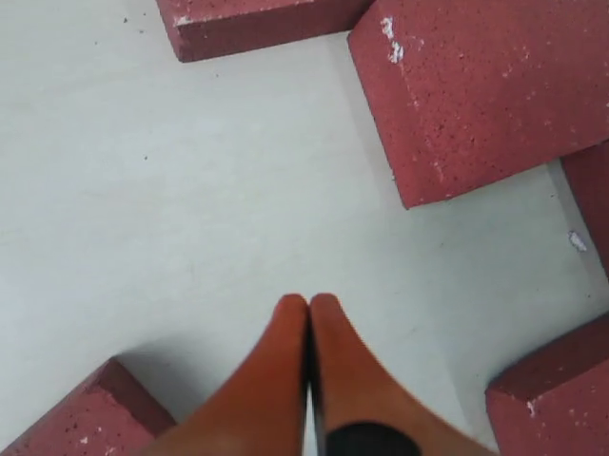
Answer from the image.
Prompt: Is the surface at (341, 99) farther from the camera than the surface at (39, 112)? (Y/N)
Response: Y

Prompt: what depth is the surface at (127, 367) at
[centimeters]
Response: 25.4

Prompt: In the actual world, the surface at (146, 408) is how far from the surface at (219, 430), in centimeters?
Response: 19.0

Prompt: Find the depth of the surface at (314, 185). [centimeters]
Response: 29.1

Prompt: distance from camera to the surface at (219, 430), in centimeters?
Response: 6.3

Prompt: Determine the distance from the surface at (127, 367) to the surface at (93, 20). [centimeters]
Response: 19.5

Prompt: How much distance separates the camera from the surface at (146, 408), in centimeters?
Response: 22.9

Prompt: The surface at (341, 99) to the surface at (314, 185), how far, in centimeters?
Response: 6.0

